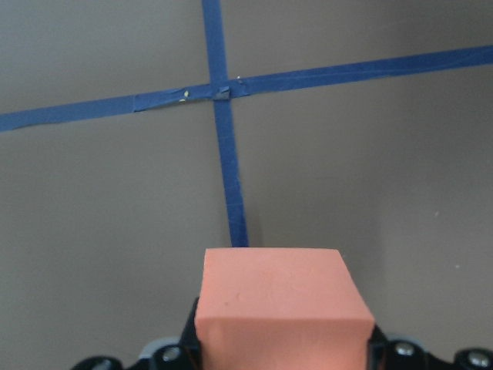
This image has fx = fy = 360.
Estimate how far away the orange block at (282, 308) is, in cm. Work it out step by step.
Physical span: about 6.0 cm
Opposite edges: (197, 308), (367, 308)
Span in pixels = 367 - 197 = 170 px
Distance from the camera = focal length * physical span / span in pixels = 360 * 6.0 / 170 = 12.7 cm
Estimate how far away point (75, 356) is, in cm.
21.8
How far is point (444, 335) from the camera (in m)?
0.207
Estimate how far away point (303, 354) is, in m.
0.122
